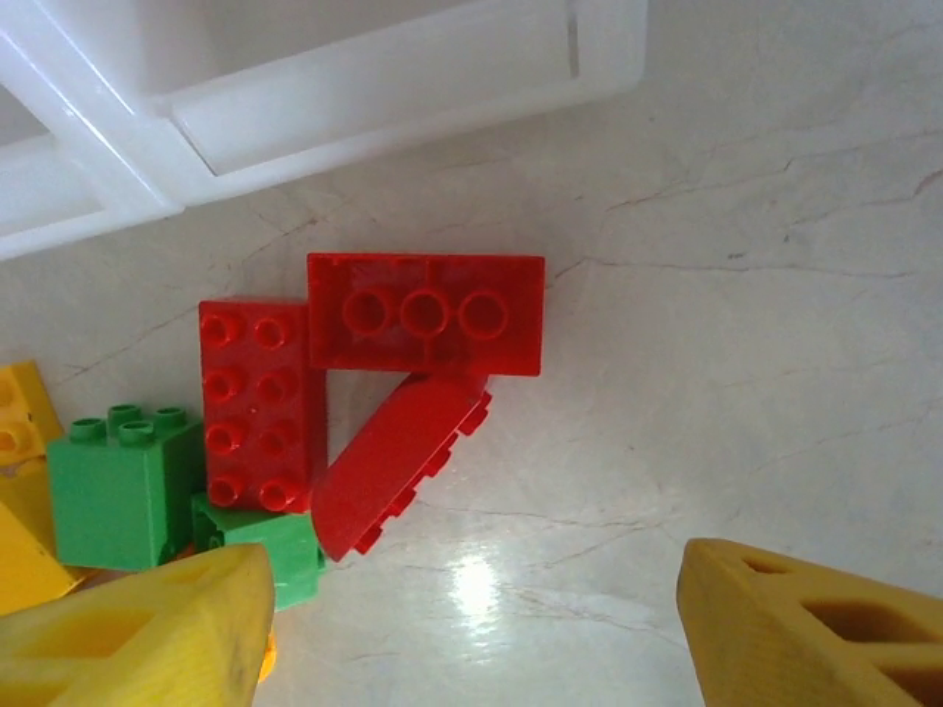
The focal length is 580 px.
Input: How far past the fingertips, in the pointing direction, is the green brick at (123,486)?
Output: 6.3 cm
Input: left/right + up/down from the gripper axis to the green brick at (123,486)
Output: Left 10.0 cm / down 3.4 cm
